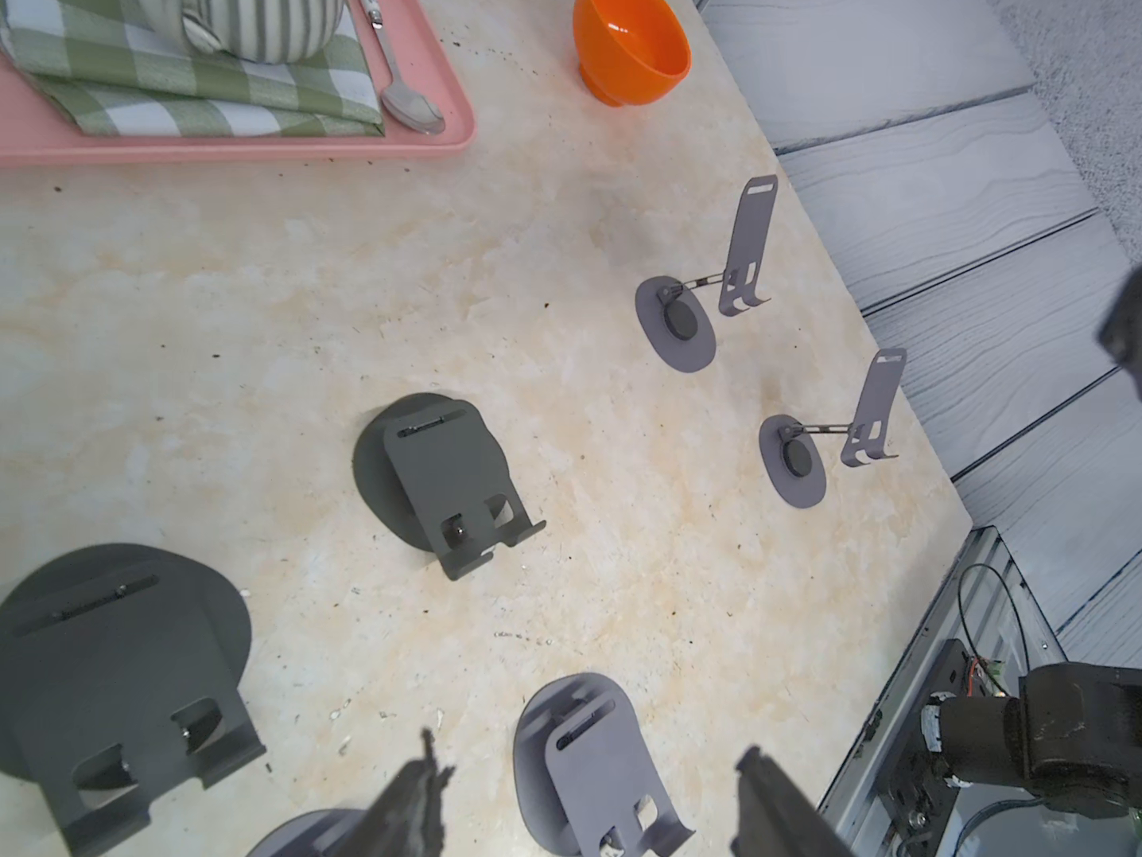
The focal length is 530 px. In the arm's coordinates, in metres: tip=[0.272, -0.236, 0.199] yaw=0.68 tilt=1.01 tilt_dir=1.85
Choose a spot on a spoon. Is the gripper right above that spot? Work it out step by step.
Spoon: pixel (405, 103)
Spot straight below the gripper: (357, 747)
Offset right in the image ≈ -0.031 m (measured in the arm's xy plane; from this camera angle, the point appears right of the landing spot)
Offset up in the image ≈ 0.356 m
Image right, in the arm's axes = (cos(yaw), sin(yaw)) = (cos(0.68), sin(0.68)) = (0.778, 0.629)
Image up, in the arm's axes = (-sin(yaw), cos(yaw)) = (-0.629, 0.778)
Move = offset right × image right + offset up × image up = -0.031 × (0.778, 0.629) + 0.356 × (-0.629, 0.778) = (-0.248, 0.257) m
Target = tip + move = (0.272, -0.236) + (-0.248, 0.257) = (0.024, 0.021) m
Distance to move = √((-0.248)² + 0.257²) = 0.357 m
Lined up (within 0.02 m)? 0.357 ≥ 0.02, so no
